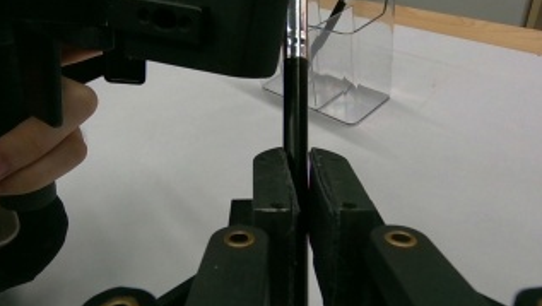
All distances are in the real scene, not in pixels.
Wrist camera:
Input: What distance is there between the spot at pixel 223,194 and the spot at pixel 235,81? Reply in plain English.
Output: Looks like 7.1 in.
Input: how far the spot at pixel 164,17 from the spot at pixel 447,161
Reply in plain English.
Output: It's about 9.7 in.
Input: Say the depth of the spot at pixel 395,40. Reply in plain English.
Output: I'd say 17.2 in.
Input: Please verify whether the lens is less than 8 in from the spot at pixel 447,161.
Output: no
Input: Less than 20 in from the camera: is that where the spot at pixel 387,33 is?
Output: yes
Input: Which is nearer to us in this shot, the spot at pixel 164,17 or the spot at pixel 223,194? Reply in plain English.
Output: Pretty sure it's the spot at pixel 164,17.
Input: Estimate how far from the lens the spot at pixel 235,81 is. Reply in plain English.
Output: Maybe 16.9 in.
